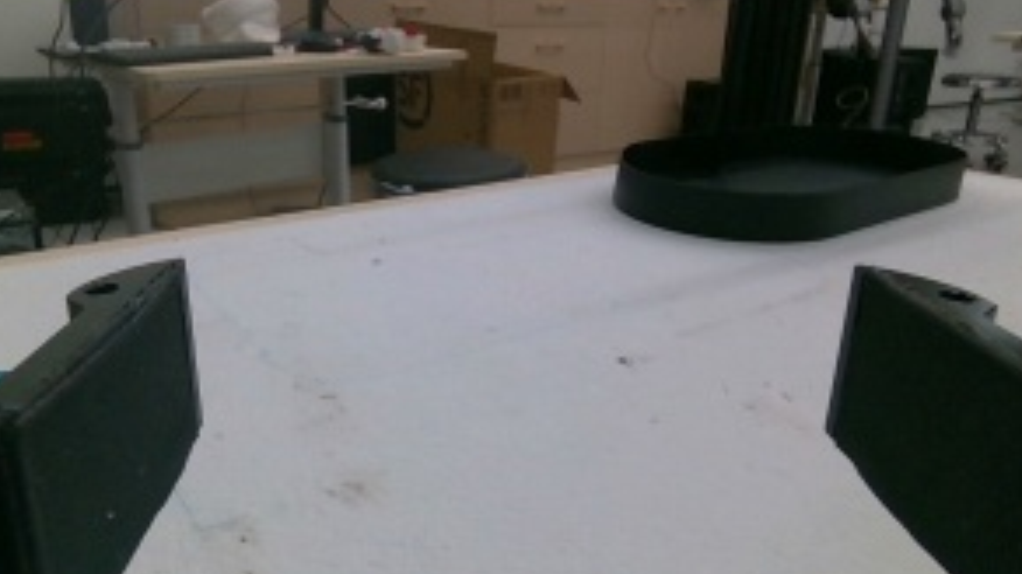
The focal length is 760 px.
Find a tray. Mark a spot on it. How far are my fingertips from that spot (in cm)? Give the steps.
Where the fingertips would meet: pixel (502, 313), depth: about 11.4 cm
Tray: pixel (740, 201), depth: about 44.1 cm
Forward = object depth - fingertip depth = 44.1 - 11.4 = 32.7 cm
Right of the fingertips: about 16.6 cm
Down from the fingertips: about -4.3 cm
Total distance = sqrt(forward^2 + right^2 + down^2) = sqrt(32.7^2 + 16.6^2 + (-4.3)^2) = 36.9 cm
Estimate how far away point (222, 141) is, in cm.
177.7
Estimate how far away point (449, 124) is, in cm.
226.0
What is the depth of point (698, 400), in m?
0.279
